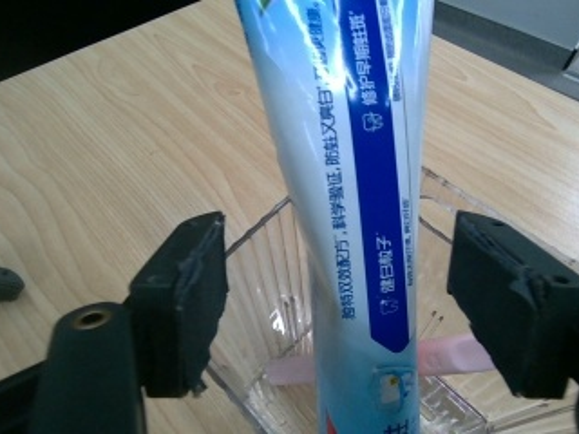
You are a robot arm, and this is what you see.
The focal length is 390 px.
Can you measure the point at (484, 167) to the point at (522, 35), in millimeters? Roughly is fine.
around 1376 millimetres
Is the point at (561, 53) out past 2700 millimetres from the camera? Yes or no?
no
Let me know the depth of the point at (522, 35). Report lengths in millimeters. Roughly is fine.
around 1325 millimetres
